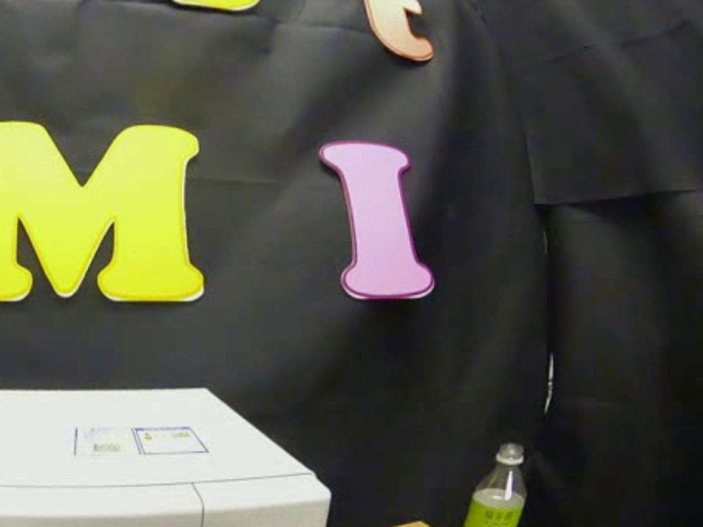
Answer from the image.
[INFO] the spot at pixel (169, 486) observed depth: 20.8 cm.
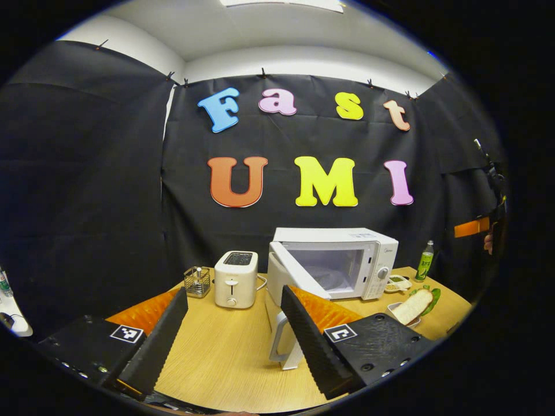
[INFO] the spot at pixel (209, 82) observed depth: 85.9 cm.
